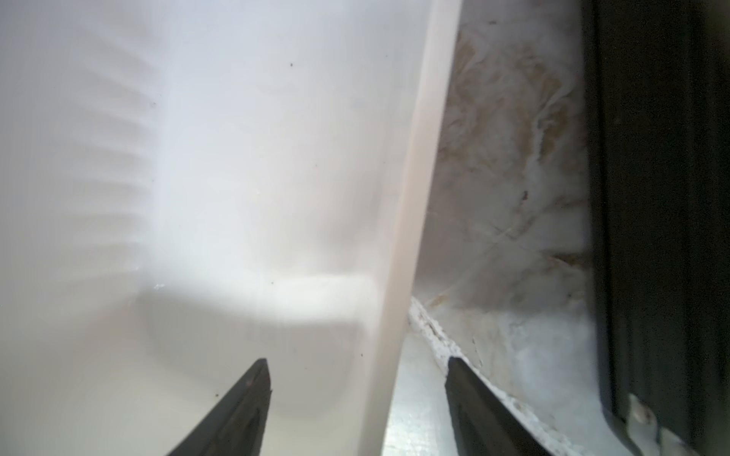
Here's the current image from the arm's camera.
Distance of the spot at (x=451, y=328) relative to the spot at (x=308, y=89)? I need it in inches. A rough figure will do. about 5 inches
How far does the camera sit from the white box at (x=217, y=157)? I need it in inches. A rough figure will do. about 5 inches
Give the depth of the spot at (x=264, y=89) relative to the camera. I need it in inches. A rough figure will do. about 5 inches
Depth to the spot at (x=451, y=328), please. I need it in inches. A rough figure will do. about 5 inches
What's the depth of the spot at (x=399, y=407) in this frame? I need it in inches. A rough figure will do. about 5 inches
